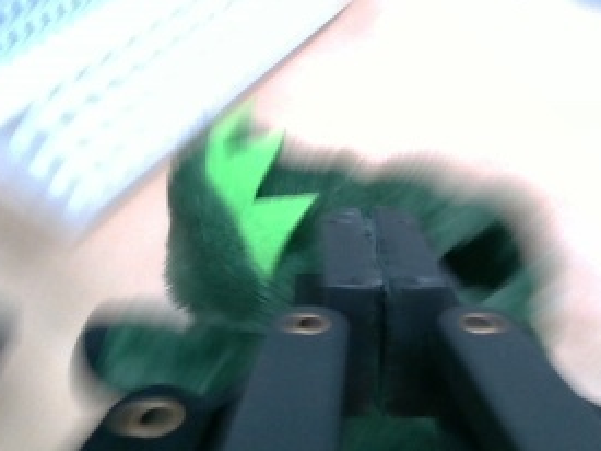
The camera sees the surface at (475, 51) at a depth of 30.6 cm.
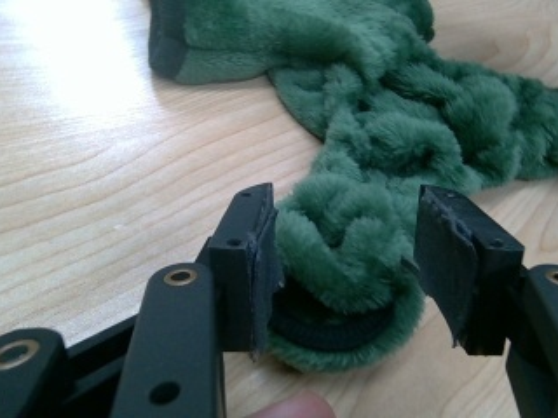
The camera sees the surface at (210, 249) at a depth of 7.4 cm.
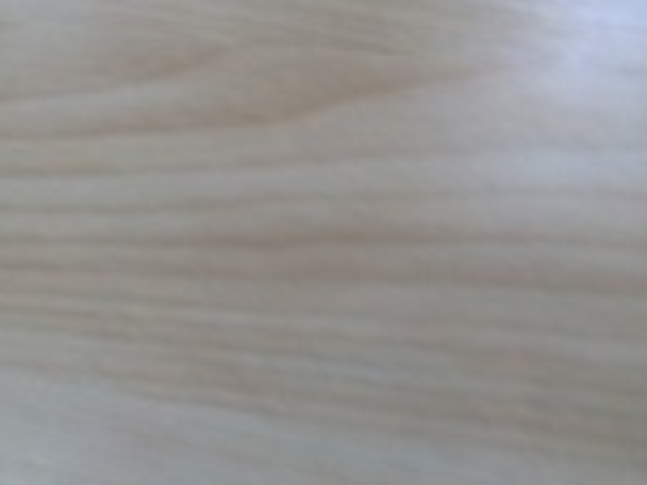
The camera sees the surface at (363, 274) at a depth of 15.7 cm.
